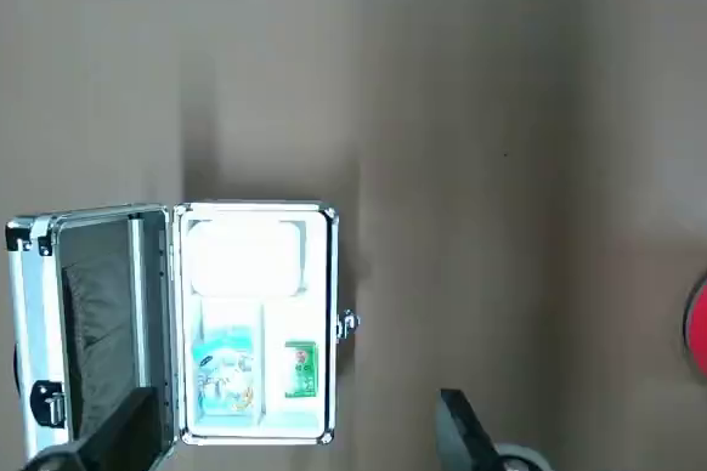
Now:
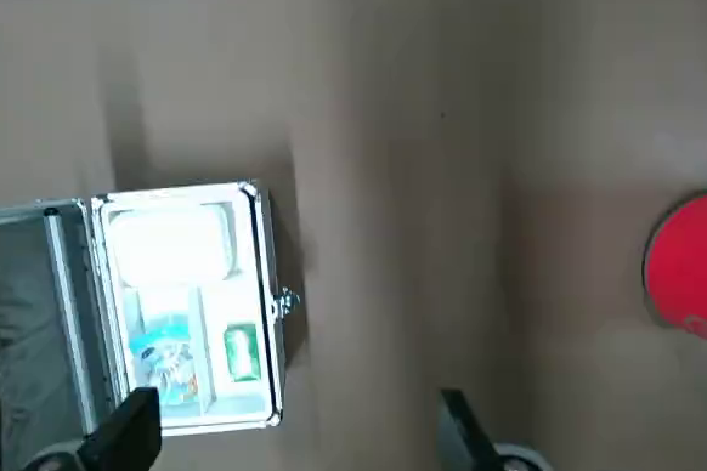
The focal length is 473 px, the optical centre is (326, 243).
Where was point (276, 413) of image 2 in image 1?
[327, 432]
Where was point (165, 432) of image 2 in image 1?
[211, 441]
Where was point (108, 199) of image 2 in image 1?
[190, 208]
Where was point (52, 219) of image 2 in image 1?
[135, 222]
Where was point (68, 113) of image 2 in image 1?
[146, 119]
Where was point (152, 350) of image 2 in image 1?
[210, 358]
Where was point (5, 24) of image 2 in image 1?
[97, 30]
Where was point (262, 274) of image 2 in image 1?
[331, 296]
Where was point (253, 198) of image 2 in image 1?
[331, 220]
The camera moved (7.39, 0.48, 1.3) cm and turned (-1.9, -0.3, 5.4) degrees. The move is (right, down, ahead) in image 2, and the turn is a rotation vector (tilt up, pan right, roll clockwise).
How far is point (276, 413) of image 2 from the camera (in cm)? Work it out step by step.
In image 1: (327, 432)
Lens distortion: small
With the camera's turn undone = (327, 432) rotated by (1.9, 0.3, -5.4) degrees = (346, 413)
Parallax in x = 346 - 276 = 70 px
Pixels from centre = 346 - 326 = 20 px
Depth = (focal length × move right - pixels from centre × move ahead) / parallax = (473 × 7.39 - 20 × 1.3) / 70 = (3495.47 - 26) / 70 = 3469.47 / 70 = 49.6 cm
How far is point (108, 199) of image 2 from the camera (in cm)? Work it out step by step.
In image 1: (190, 208)
Lens distortion: small
With the camera's turn undone = (190, 208) rotated by (1.9, 0.3, -5.4) degrees = (189, 205)
Parallax in x = 189 - 108 = 81 px
Pixels from centre = 189 - 326 = -137 px
Depth = (focal length × move right - pixels from centre × move ahead) / parallax = (473 × 7.39 - (-137) × 1.3) / 81 = (3495.47 - (-178.1)) / 81 = 3673.57 / 81 = 45.4 cm
